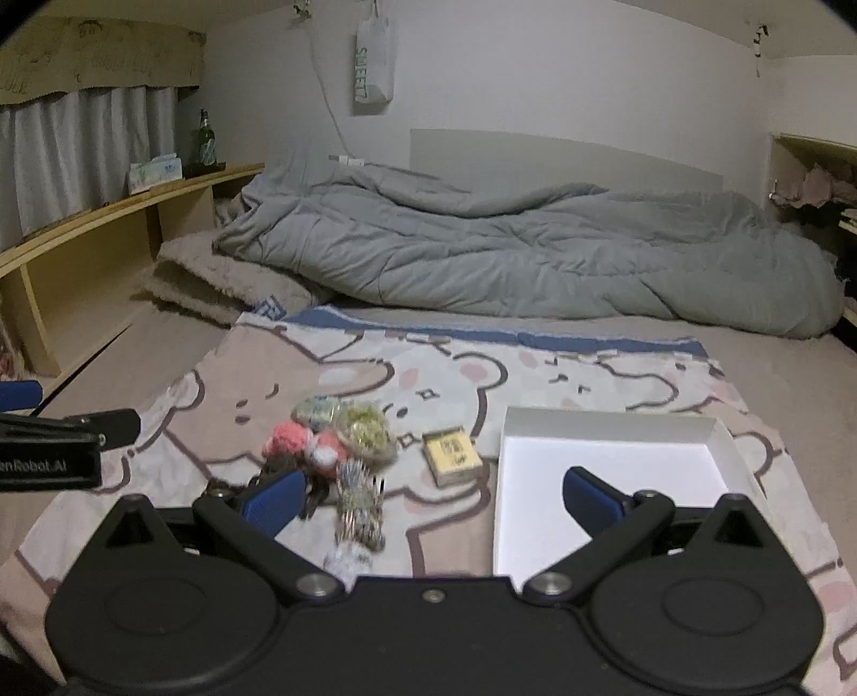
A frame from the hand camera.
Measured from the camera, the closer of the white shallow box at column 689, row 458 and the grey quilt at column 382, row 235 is the white shallow box.
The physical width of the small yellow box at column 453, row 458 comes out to 2.3 in.
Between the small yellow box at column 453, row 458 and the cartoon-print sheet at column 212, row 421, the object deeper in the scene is the cartoon-print sheet.
